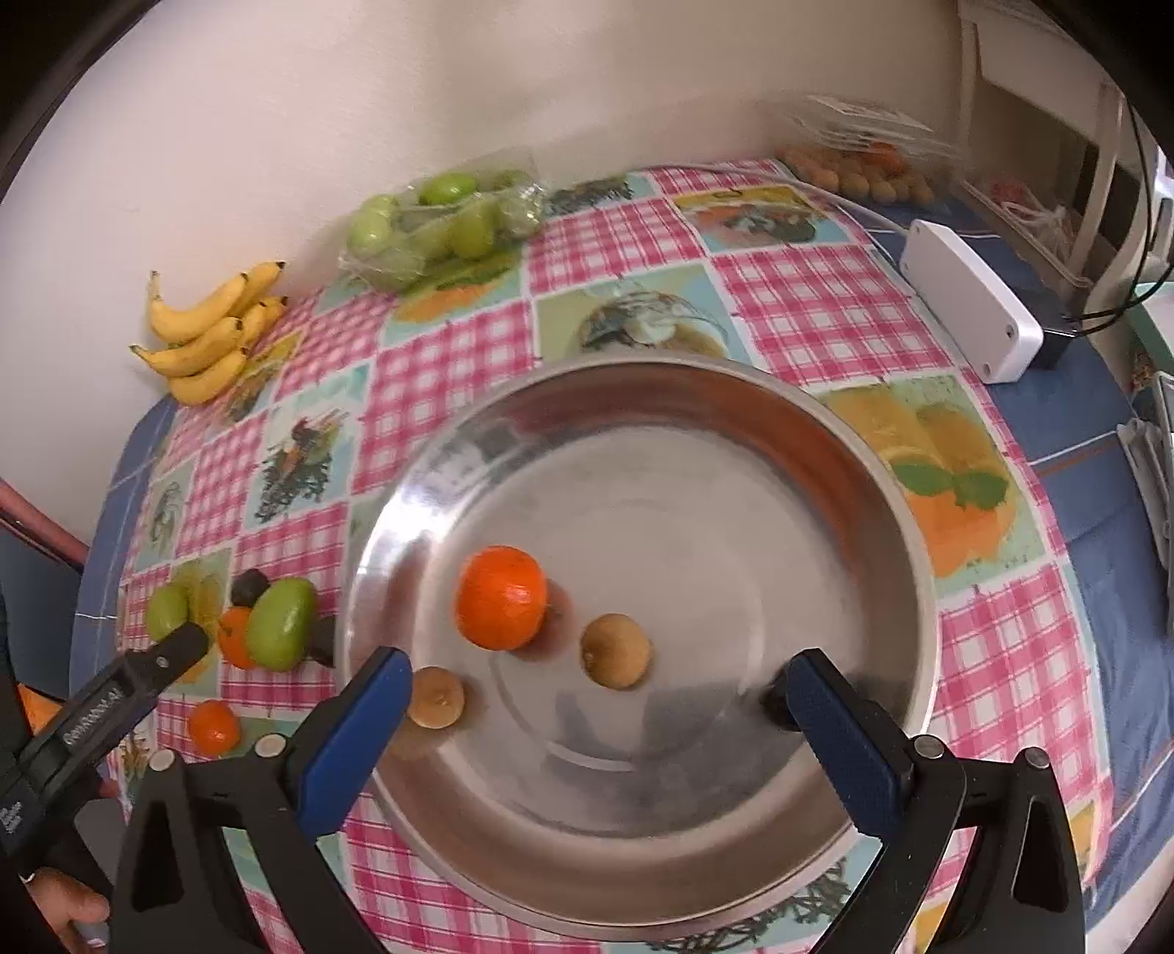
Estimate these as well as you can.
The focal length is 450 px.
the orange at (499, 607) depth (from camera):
15 cm
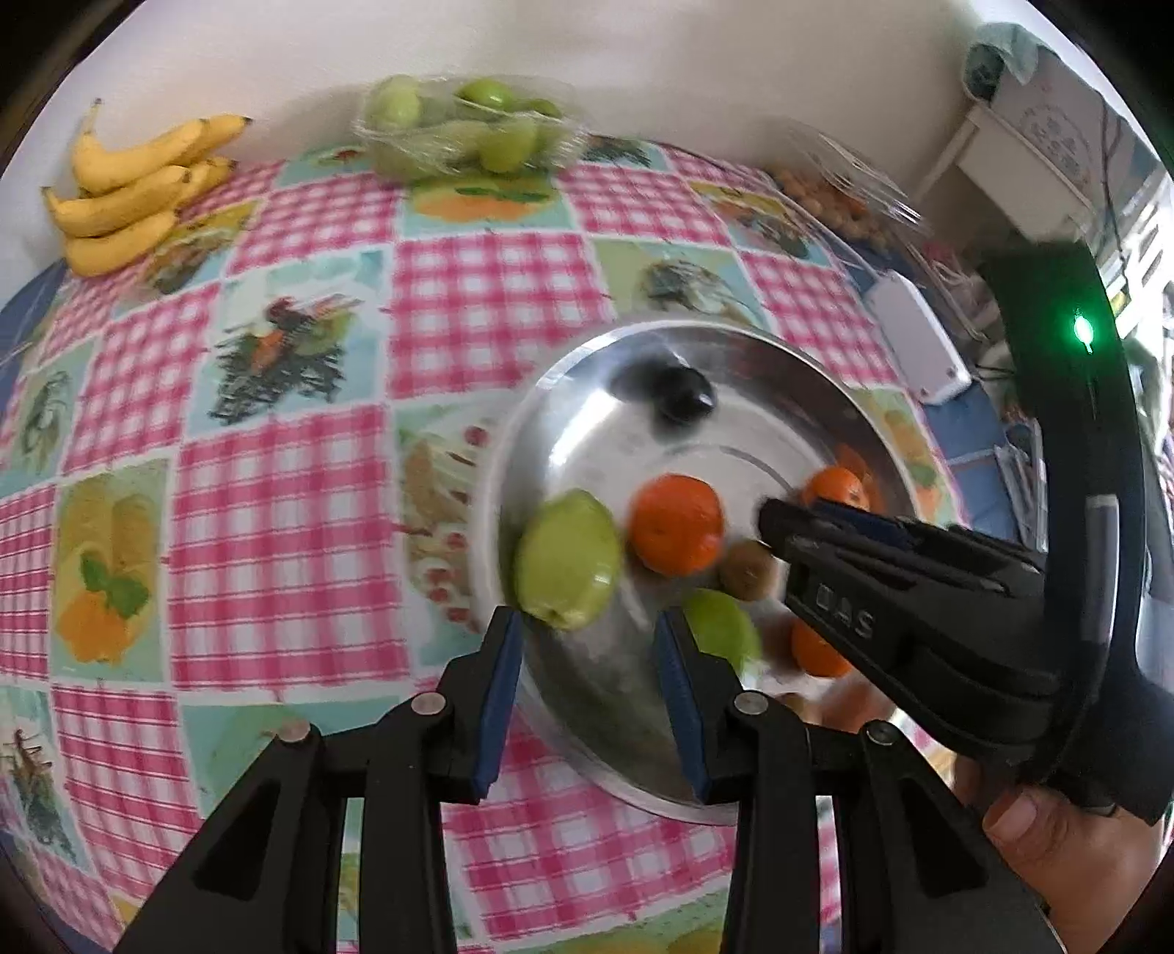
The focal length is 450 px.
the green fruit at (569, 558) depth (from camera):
15 cm
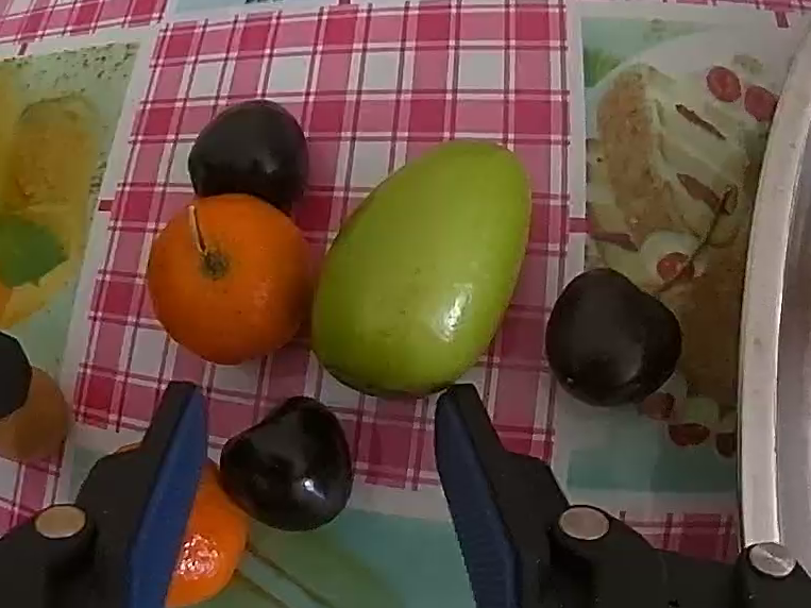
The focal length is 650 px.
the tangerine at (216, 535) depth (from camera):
12 cm
